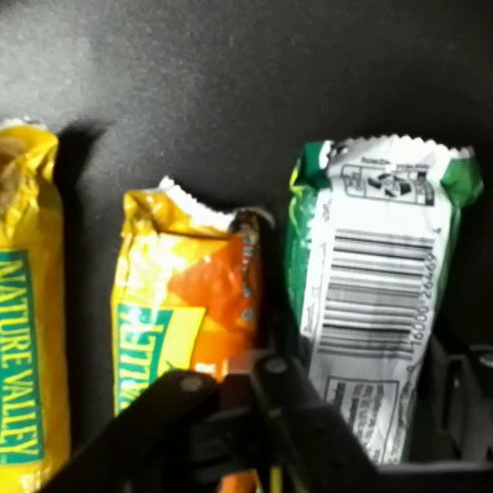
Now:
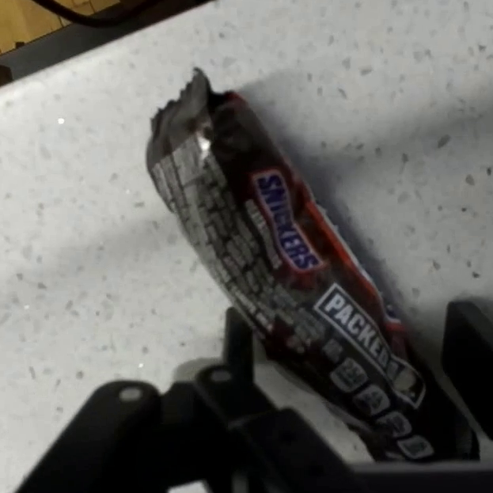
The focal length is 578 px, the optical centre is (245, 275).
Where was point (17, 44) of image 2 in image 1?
out of view
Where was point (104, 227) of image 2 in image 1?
out of view
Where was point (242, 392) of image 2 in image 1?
on the gripper
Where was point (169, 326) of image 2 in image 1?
out of view
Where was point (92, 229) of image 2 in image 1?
out of view
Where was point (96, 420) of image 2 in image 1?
on the gripper
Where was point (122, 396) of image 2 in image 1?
on the gripper
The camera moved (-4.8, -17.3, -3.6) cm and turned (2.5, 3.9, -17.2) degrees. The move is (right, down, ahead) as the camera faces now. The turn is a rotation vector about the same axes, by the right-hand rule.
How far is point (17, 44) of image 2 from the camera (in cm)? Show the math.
In image 1: out of view, so can't triangulate
Depth ≈ 95.4 cm
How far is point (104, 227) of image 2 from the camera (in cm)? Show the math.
In image 1: out of view, so can't triangulate
Depth ≈ 16.7 cm
